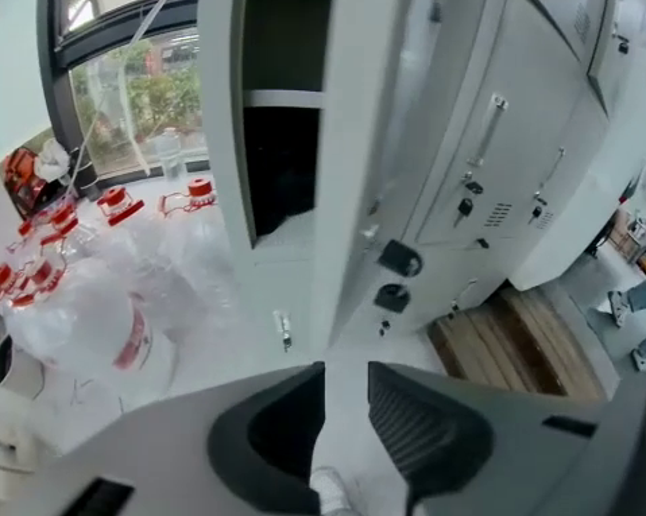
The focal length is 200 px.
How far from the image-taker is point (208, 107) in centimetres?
16.1

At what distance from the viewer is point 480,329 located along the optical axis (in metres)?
0.682

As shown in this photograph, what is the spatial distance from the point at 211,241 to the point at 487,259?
0.747m

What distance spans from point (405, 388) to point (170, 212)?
582 millimetres

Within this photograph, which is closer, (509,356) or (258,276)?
(258,276)

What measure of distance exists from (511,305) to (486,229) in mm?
663

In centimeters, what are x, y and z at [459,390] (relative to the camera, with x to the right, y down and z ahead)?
(5.2, 5.2, 6.0)

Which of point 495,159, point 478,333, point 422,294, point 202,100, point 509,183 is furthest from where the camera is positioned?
point 478,333

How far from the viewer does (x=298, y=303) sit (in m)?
0.436

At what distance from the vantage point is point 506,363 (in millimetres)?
575

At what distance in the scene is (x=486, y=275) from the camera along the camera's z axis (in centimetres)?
55.6

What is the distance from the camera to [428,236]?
1.177ft

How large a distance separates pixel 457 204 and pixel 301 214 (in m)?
0.287

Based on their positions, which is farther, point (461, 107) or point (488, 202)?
point (488, 202)

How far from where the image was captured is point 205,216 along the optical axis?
467 millimetres

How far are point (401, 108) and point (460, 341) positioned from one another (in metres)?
0.806

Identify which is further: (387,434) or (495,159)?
(495,159)

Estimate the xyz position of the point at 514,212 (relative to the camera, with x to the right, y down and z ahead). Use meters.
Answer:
(0.448, -0.113, 0.356)

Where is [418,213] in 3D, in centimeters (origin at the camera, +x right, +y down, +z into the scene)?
(15.9, -7.6, 31.4)

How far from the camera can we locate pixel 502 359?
58.8 centimetres

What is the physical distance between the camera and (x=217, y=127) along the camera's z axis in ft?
0.582

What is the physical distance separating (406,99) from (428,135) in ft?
0.191

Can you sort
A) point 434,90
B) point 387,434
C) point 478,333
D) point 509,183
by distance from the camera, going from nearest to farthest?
point 387,434 < point 434,90 < point 509,183 < point 478,333
